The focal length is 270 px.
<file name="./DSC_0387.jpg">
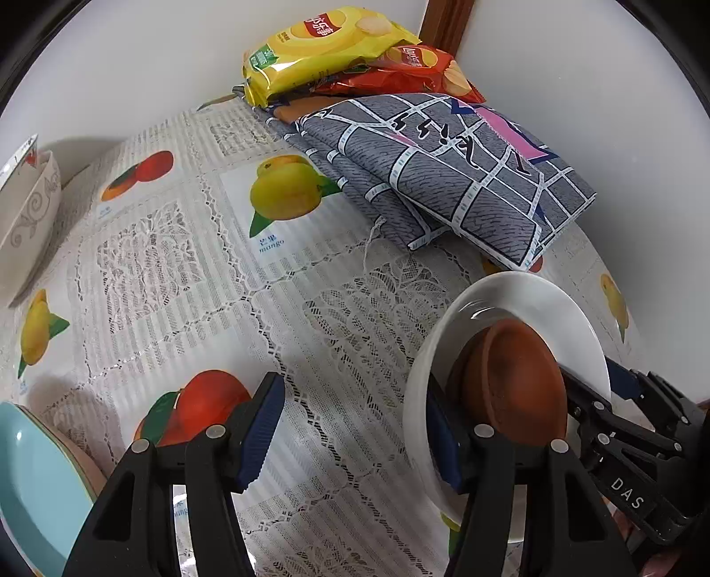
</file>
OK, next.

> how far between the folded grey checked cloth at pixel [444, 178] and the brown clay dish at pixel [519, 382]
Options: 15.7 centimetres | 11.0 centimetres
11.0 centimetres
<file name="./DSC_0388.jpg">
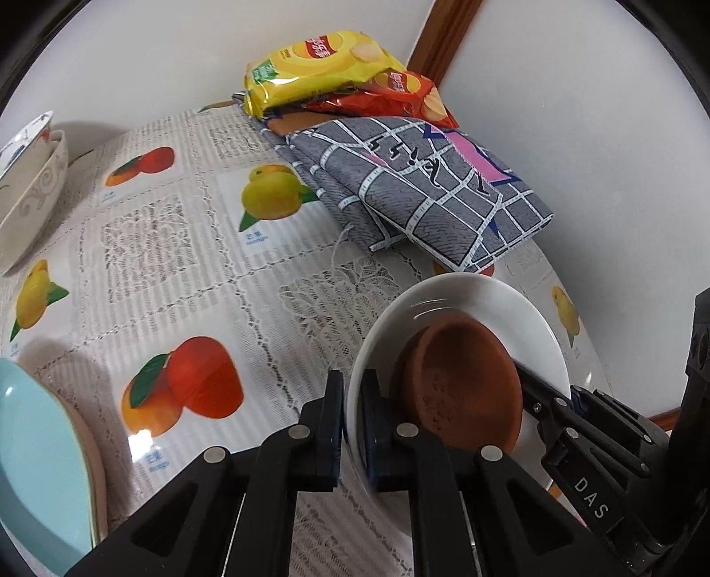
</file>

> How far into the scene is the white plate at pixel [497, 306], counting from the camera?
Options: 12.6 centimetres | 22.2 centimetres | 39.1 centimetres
12.6 centimetres
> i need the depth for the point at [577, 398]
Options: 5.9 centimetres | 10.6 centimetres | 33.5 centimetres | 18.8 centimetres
10.6 centimetres
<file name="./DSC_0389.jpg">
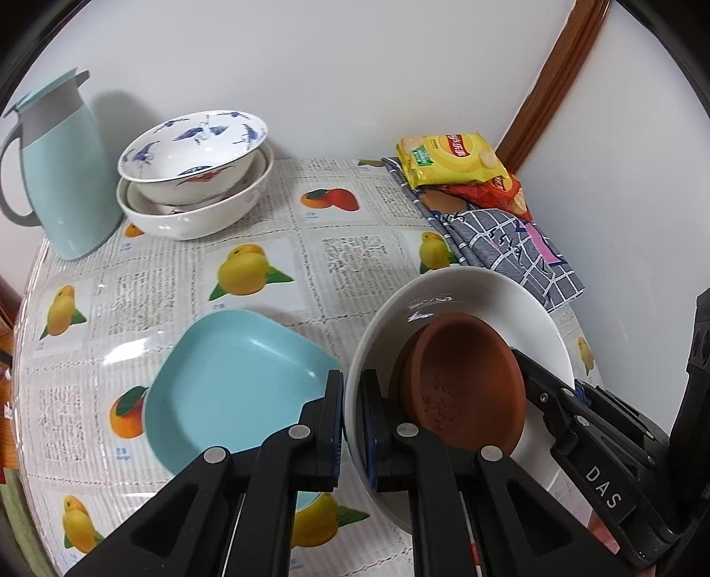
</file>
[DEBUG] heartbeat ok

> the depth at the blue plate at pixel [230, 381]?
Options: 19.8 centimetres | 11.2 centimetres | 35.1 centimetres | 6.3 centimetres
19.8 centimetres
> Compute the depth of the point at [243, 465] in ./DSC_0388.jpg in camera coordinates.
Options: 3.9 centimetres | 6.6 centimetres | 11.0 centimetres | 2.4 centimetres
6.6 centimetres
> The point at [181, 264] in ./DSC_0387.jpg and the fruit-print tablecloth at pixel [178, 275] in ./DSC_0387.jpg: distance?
0.8 centimetres
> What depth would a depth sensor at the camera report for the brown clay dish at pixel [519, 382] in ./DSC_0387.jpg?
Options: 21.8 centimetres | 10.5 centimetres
10.5 centimetres
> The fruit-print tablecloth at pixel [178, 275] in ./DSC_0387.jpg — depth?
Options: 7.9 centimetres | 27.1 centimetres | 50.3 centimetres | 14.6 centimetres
14.6 centimetres
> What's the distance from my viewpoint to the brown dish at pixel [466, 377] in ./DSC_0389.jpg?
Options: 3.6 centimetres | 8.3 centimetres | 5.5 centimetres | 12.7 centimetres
12.7 centimetres
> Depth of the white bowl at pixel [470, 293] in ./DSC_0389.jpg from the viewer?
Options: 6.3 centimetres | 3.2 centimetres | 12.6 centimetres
12.6 centimetres
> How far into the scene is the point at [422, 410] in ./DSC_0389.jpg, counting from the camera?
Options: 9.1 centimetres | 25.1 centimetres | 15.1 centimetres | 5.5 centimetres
9.1 centimetres
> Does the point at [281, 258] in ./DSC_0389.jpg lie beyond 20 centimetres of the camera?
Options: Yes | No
Yes
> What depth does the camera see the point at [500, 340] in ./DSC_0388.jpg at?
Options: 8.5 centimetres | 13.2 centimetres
13.2 centimetres
